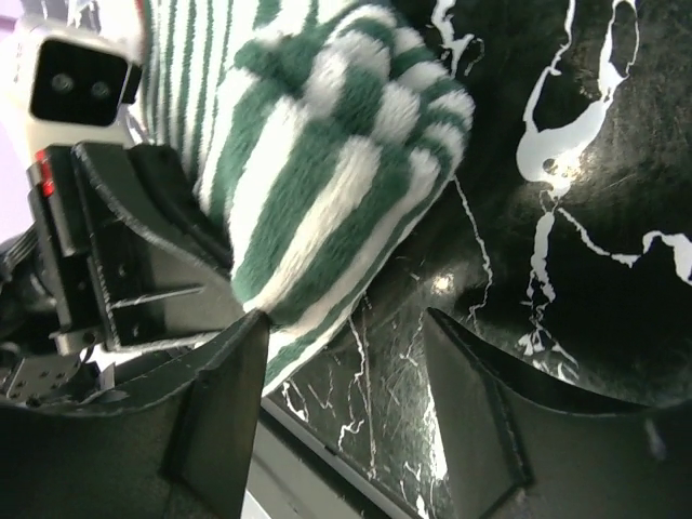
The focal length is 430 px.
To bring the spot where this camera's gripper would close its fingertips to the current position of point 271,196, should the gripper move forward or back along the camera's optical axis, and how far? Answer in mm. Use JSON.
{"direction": "back", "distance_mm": 38}

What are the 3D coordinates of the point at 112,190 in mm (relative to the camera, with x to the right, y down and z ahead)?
(-103, -32, 182)

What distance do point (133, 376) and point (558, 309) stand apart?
1.450ft

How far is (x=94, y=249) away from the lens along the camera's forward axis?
18.7 centimetres

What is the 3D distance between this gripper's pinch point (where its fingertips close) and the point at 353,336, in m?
0.06

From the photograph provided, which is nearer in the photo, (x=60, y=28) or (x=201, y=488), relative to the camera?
(x=201, y=488)

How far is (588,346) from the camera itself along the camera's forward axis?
118 millimetres

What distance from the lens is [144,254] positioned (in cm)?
19.1

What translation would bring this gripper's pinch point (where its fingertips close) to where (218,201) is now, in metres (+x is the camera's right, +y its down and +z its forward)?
(-0.058, -0.048, 0.044)

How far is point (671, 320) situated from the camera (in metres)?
0.10

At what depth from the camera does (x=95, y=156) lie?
19.0cm

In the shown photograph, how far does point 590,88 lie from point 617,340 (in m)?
0.07

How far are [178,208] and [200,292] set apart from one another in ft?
0.14

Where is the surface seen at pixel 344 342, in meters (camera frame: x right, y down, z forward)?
(-0.003, 0.039, 0.212)

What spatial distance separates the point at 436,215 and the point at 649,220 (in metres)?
0.06

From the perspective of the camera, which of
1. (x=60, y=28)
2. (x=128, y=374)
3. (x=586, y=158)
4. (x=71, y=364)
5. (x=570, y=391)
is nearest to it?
(x=570, y=391)

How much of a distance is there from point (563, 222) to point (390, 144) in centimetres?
5.1

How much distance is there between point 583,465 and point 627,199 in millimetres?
72

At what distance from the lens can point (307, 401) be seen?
0.26 m

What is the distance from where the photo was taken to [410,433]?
0.637 feet

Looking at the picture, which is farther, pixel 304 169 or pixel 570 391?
pixel 304 169

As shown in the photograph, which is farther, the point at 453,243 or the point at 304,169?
the point at 453,243

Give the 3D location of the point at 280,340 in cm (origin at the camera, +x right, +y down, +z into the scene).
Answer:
(-2.5, 2.7, 15.2)

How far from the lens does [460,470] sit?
0.10 metres

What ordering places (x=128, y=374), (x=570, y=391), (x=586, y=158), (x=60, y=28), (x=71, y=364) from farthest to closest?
(x=128, y=374)
(x=71, y=364)
(x=60, y=28)
(x=586, y=158)
(x=570, y=391)

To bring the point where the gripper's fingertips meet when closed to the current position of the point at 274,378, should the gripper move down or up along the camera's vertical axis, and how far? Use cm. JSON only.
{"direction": "down", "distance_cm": 2.9}

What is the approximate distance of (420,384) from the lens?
0.585 ft
